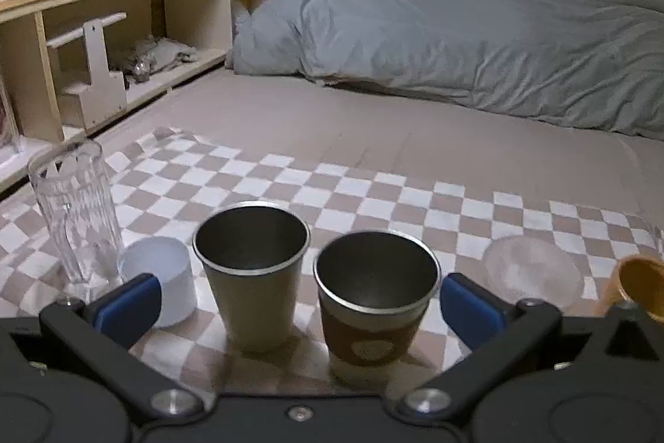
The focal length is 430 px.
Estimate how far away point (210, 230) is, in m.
0.327
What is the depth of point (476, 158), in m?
0.811
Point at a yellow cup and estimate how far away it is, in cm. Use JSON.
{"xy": [650, 296], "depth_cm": 23.4}
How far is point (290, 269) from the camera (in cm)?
28.7
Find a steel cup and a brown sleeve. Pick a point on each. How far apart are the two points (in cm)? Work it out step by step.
Steel cup: pixel (253, 274), depth ≈ 27.7 cm
Brown sleeve: pixel (358, 339), depth ≈ 26.4 cm
Difference in the image plane ≈ 8.0 cm
Depth difference = 27.7 - 26.4 = 1.3 cm
Total distance = √(difference in the image plane² + depth difference²) = √(8.0² + 1.3²) = 8.1 cm
